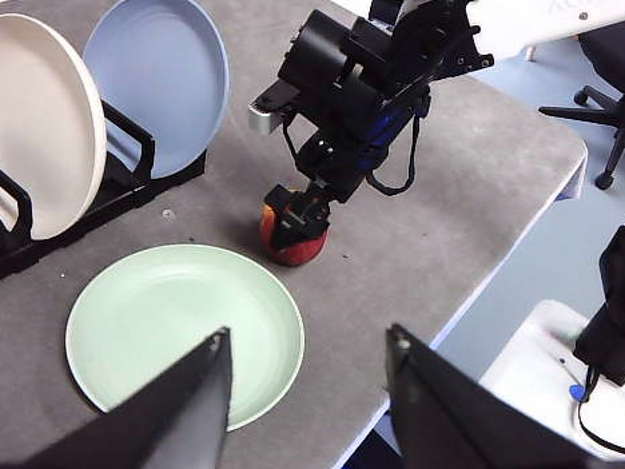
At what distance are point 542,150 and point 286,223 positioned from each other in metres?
0.502

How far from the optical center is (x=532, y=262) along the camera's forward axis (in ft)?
6.534

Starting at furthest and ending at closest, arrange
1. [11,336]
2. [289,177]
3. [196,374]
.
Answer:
[289,177], [11,336], [196,374]

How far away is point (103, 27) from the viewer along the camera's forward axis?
0.650 metres

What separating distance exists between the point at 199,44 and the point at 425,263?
339mm

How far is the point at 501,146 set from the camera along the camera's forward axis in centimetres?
87.7

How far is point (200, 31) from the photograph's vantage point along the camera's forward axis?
2.051 ft

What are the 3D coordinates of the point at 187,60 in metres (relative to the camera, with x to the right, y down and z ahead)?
(-0.132, -0.184, 0.641)

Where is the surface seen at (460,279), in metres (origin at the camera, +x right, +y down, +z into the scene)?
(0.163, 0.050, 0.671)

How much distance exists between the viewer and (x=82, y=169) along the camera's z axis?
540 mm

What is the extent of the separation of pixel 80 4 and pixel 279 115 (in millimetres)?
601

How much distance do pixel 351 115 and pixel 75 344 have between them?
0.971 feet

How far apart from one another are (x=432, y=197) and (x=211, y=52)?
1.060 feet

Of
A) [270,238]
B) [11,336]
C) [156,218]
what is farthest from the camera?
[156,218]

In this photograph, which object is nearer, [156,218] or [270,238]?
[270,238]

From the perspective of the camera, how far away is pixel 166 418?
0.091m

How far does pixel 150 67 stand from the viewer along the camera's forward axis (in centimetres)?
65.9

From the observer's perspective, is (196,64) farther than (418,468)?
Yes

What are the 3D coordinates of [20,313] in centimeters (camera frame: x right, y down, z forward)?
(-25.9, 7.0, 54.2)

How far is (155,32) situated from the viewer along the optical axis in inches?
25.57

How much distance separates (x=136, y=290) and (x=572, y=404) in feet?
1.428

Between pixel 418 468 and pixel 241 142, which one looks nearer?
pixel 418 468

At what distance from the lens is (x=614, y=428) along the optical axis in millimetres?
585
